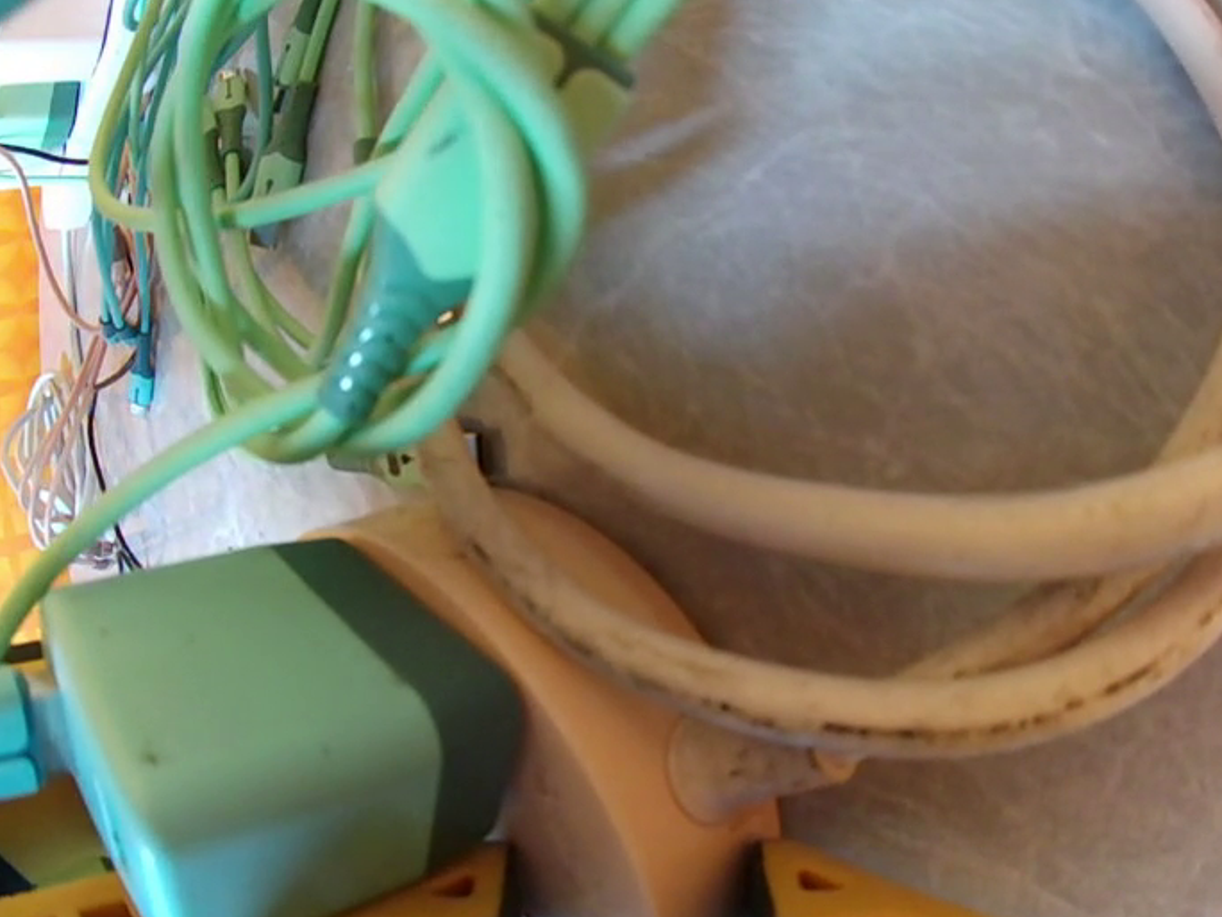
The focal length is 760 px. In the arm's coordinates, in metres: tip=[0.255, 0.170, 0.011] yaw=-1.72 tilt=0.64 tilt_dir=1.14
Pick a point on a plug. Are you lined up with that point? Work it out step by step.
Plug: at (254, 730)
Going straight down, the gripper lands at: (657, 847)
Offset right in the picture ≈ -0.020 m
Offset up in the picture ≈ 0.032 m
Picture right, in the arm's axes = (cos(yaw), sin(yaw)) = (cos(-1.72), sin(-1.72)) = (-0.149, -0.989)
Picture up, in the arm's axes = (-sin(yaw), cos(yaw)) = (0.989, -0.149)
Move = offset right × picture right + offset up × picture up = -0.020 × (-0.149, -0.989) + 0.032 × (0.989, -0.149) = (0.035, 0.015) m
Target = tip + move = (0.255, 0.170) + (0.035, 0.015) = (0.290, 0.185) m
Distance to move = √(0.035² + 0.015²) = 0.038 m
Lined up (within 0.02 m)? 0.038 ≥ 0.02, so no
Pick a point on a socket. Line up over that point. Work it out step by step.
Socket: at (611, 730)
Going straight down, the gripper lands at: (657, 847)
Offset right in the picture ≈ -0.002 m
Offset up in the picture ≈ 0.023 m
Picture right, in the arm's axes = (cos(yaw), sin(yaw)) = (cos(-1.72), sin(-1.72)) = (-0.149, -0.989)
Picture up, in the arm's axes = (-sin(yaw), cos(yaw)) = (0.989, -0.149)
Move = offset right × picture right + offset up × picture up = -0.002 × (-0.149, -0.989) + 0.023 × (0.989, -0.149) = (0.023, -0.001) m
Target = tip + move = (0.255, 0.170) + (0.023, -0.001) = (0.278, 0.169) m
Distance to move = √(0.023² + (-0.001)²) = 0.023 m
Lined up to begin with (within 0.02 m)? 0.023 ≥ 0.02, so no
